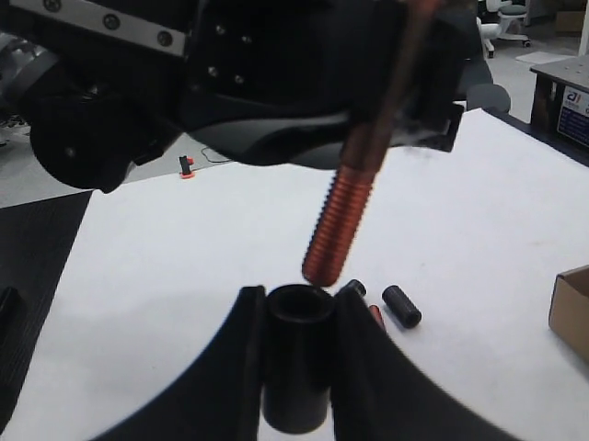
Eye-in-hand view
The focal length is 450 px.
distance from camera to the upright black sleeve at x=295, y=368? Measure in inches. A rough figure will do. 4in
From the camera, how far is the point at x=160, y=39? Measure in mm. 130mm
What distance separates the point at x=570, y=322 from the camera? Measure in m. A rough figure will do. 0.32m
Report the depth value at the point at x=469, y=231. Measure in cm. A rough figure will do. 45cm
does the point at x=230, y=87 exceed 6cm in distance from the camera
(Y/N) Y
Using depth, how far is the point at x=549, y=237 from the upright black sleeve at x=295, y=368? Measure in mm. 404mm
